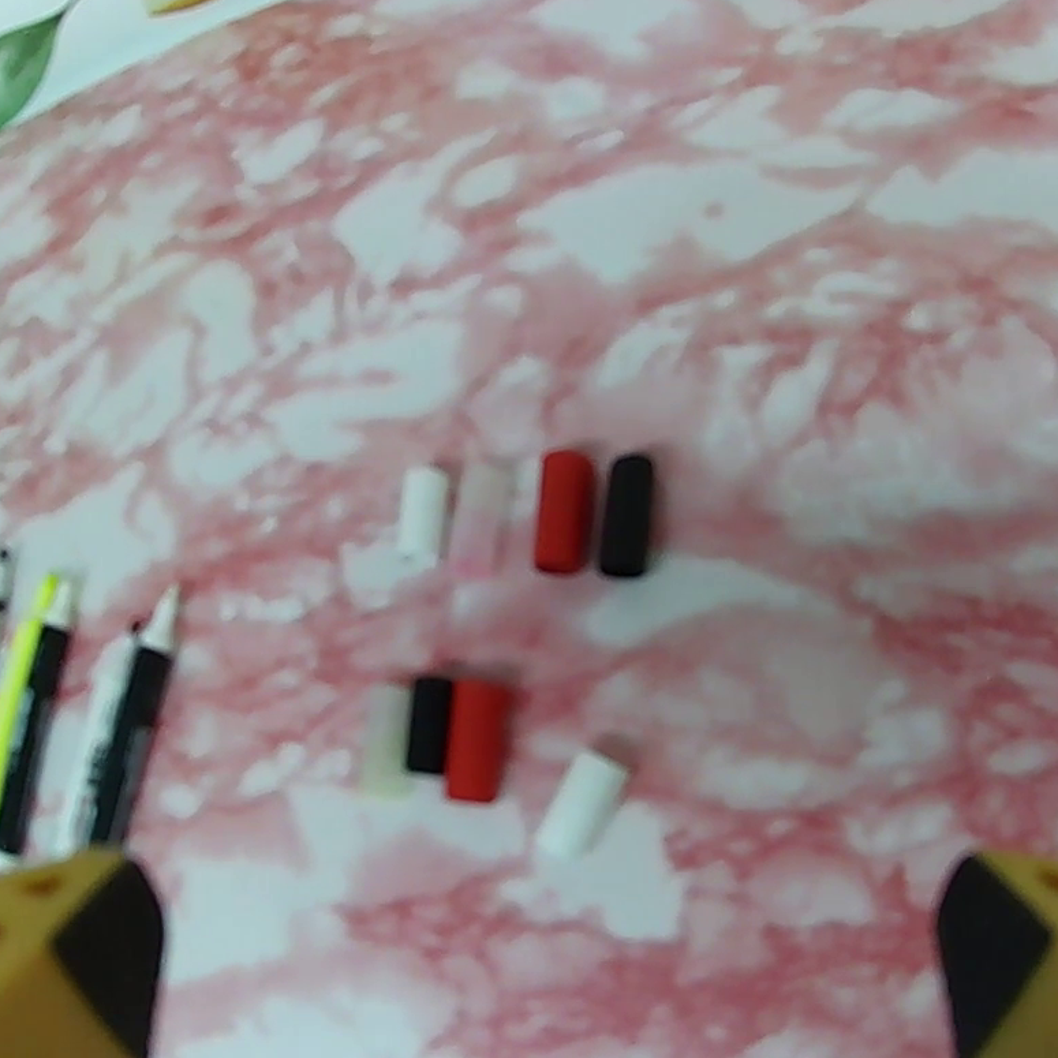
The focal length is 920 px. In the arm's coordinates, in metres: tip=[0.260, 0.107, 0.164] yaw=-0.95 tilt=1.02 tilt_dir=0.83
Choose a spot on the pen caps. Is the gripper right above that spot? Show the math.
Pen caps: at (479, 741)
Where the gripper would land: (751, 930)
Error right in the image: about -0.074 m
Error up in the image: about 0.059 m
Image right, in the arm's axes = (cos(yaw), sin(yaw)) = (cos(-0.95), sin(-0.95)) = (0.582, -0.813)
Image up, in the arm's axes = (-sin(yaw), cos(yaw)) = (0.813, 0.582)
Move = error right * image right + error up * image up = -0.074 * (0.582, -0.813) + 0.059 * (0.813, 0.582) = (0.005, 0.094) m
New position = tip + move = (0.260, 0.107) + (0.005, 0.094) = (0.265, 0.201) m
Distance to move = sqrt(0.005^2 + 0.094^2) = 0.094 m
Lined up (within 0.02 m)? 0.094 >= 0.02, so no
